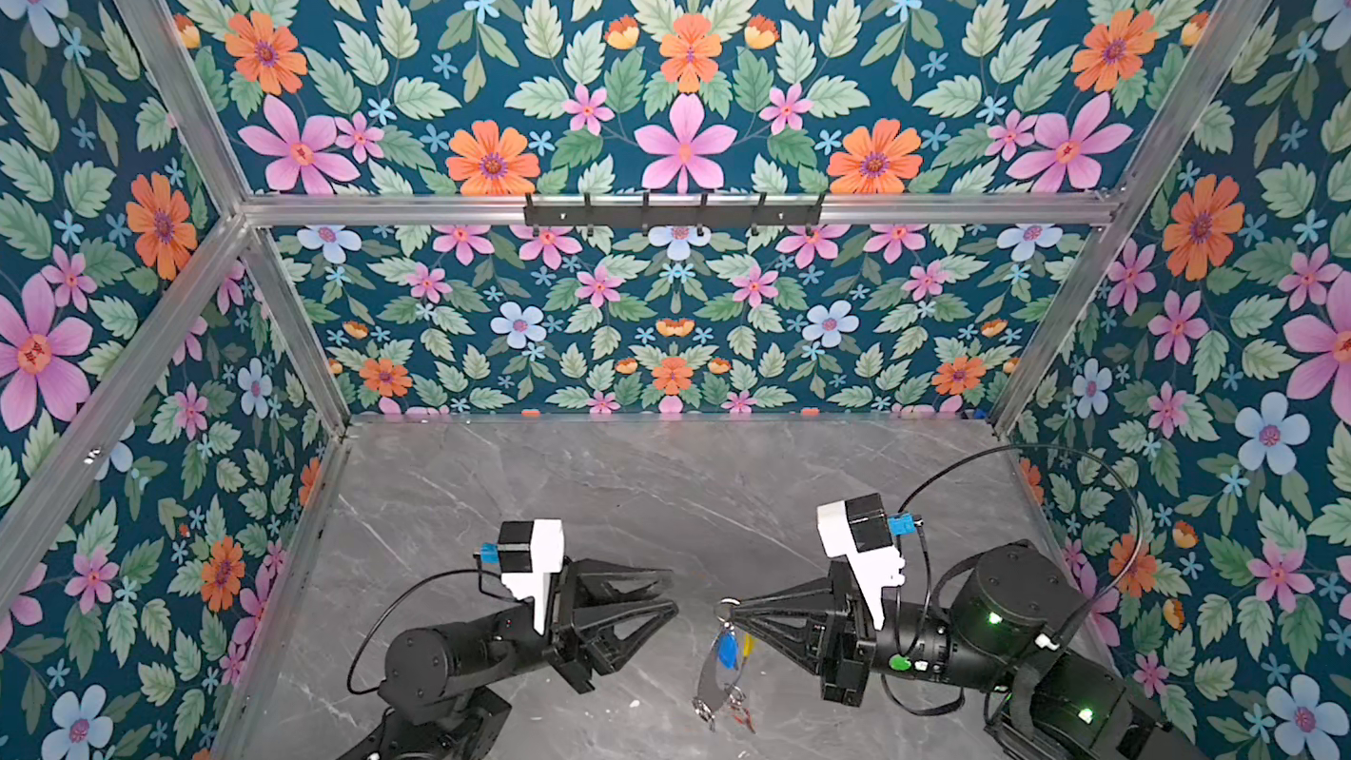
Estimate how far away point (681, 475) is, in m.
1.155
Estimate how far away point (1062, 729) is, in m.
0.459
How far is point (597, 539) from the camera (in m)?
1.085
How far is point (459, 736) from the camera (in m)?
0.574
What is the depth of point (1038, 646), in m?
0.436
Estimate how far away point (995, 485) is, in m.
1.145
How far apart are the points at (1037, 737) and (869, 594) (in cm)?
14.1
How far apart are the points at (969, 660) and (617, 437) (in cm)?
78.3
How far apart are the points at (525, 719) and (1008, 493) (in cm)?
83.7
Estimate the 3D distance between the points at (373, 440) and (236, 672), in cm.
42.8
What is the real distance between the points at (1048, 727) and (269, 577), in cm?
103.5
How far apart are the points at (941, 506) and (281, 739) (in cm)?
101.3
